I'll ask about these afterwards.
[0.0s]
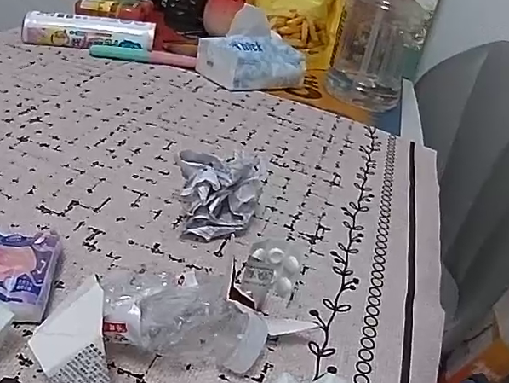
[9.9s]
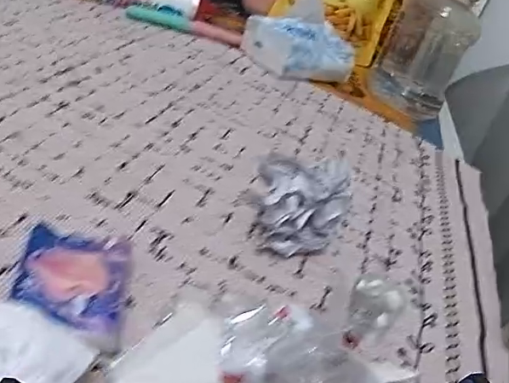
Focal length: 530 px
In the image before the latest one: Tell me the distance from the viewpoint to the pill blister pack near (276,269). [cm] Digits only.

34.3

